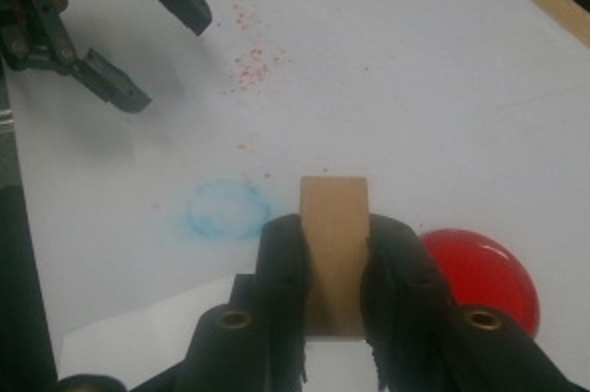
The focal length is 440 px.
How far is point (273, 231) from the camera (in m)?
0.10
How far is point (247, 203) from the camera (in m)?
0.26
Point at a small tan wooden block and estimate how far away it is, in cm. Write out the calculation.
Pixel: (335, 249)
Endpoints: (336, 177), (336, 337)
Apparent span = 337 − 177 = 160 px
Physical span ≈ 3.6 cm
Distance from the camera = focal length × physical span ÷ apparent span = 440 × 3.6 ÷ 160 = 9.9 cm
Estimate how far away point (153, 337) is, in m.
0.21
